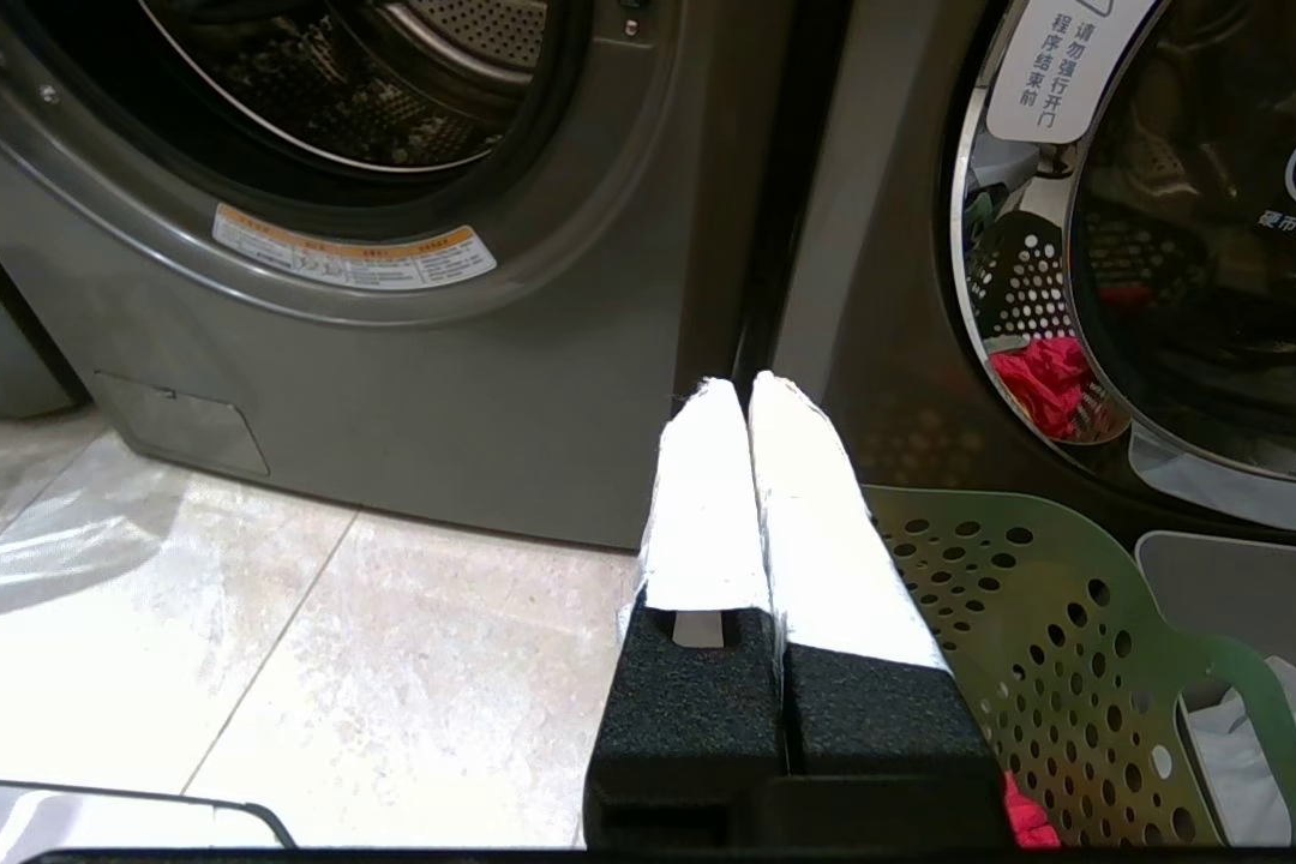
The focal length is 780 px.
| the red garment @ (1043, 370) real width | 1.9 in |
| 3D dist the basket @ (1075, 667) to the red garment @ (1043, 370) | 8.8 in |
